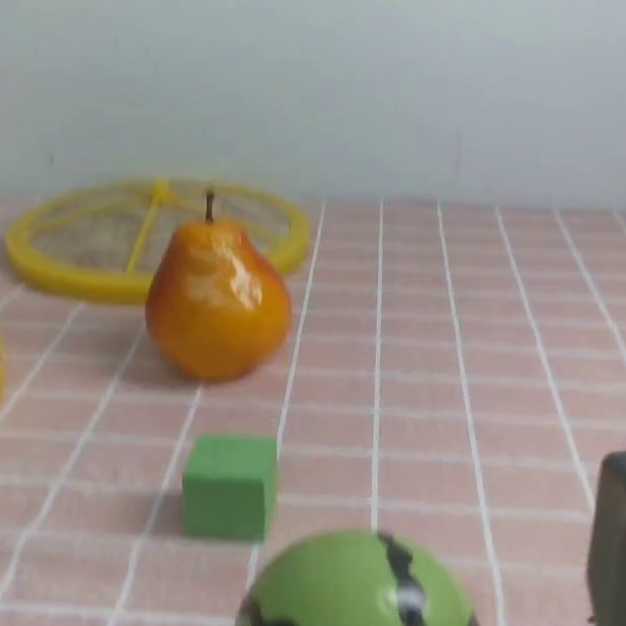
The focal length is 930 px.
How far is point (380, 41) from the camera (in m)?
0.708
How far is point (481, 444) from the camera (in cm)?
46.3
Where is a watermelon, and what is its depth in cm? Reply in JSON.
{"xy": [356, 590], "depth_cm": 26.5}
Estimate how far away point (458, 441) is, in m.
0.466
